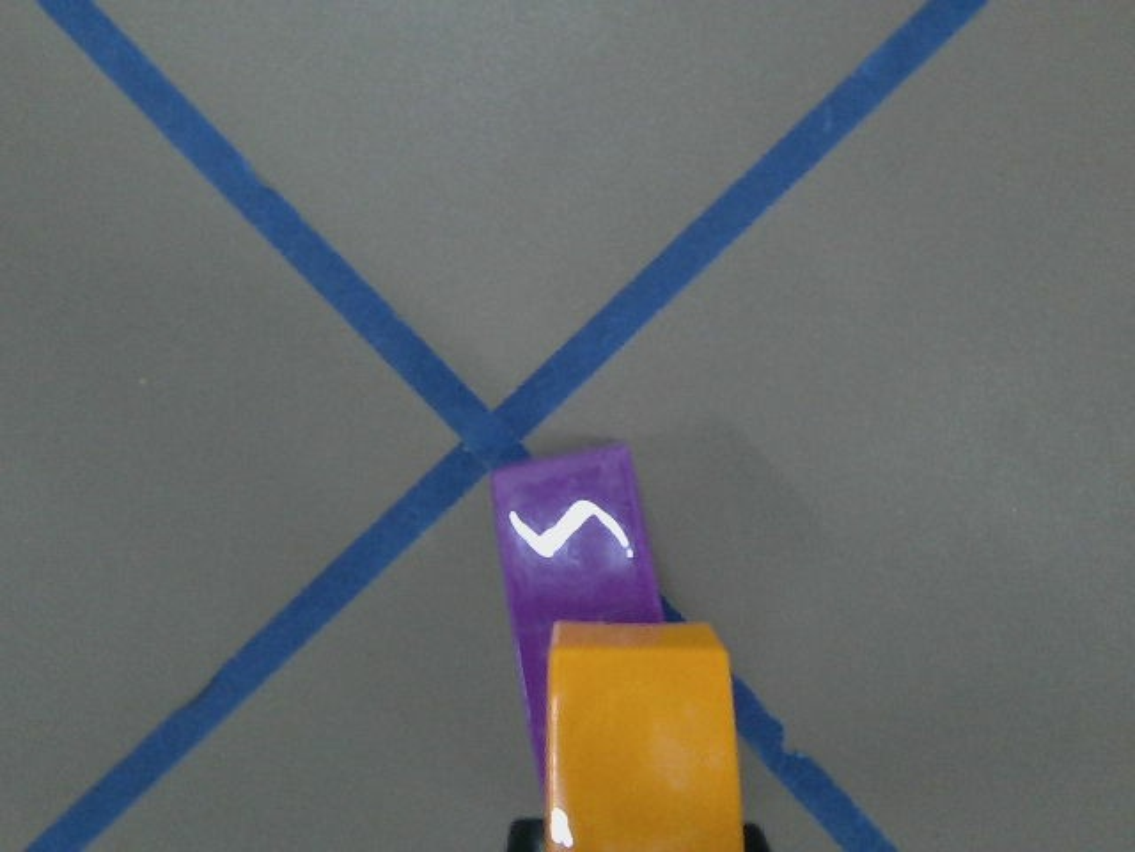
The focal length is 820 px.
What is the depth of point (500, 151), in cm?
19.3
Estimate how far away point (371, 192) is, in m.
0.195
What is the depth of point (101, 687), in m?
0.201
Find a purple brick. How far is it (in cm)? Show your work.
Position in the image: (577, 563)
Opposite edges: (513, 624), (659, 600)
Size in the image = sqrt((659 - 513)^2 + (624 - 600)^2) = 148 px
True size: about 3.2 cm
Distance = focal length * true size / size in the image = 820 * 3.2 / 148 = 17.7 cm
